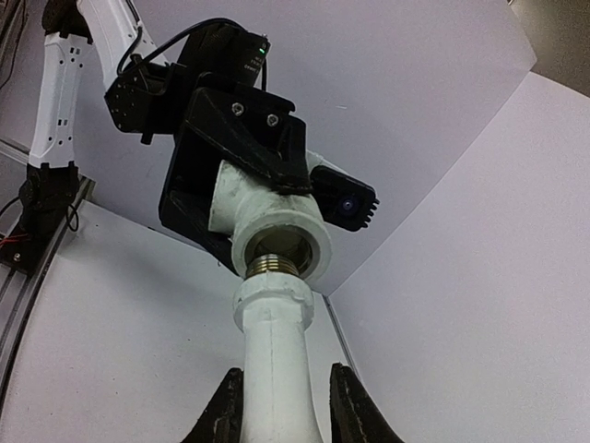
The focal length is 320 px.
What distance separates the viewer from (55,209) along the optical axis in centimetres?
42.1

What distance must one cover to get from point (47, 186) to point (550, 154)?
0.991 metres

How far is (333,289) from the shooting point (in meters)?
0.982

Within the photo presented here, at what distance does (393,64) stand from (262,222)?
2.109 ft

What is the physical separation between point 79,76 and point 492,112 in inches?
37.36

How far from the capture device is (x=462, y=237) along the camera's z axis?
0.700 meters

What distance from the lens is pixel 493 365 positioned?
0.513 m

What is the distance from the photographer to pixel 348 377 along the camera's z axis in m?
0.084

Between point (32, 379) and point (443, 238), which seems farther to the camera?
point (443, 238)

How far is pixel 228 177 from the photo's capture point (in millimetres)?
132

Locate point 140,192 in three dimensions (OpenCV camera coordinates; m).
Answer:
(-0.326, -0.066, 0.649)

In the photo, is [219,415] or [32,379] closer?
[219,415]

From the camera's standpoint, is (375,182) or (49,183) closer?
(49,183)

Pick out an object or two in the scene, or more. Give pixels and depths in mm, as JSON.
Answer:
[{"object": "elbow fitting", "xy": [277, 232], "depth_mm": 112}]

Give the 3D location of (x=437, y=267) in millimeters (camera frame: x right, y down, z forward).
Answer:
(371, 112, 728)

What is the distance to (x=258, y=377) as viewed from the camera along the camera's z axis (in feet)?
0.247

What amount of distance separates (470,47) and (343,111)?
1.232 ft

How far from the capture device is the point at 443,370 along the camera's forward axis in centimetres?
59.8
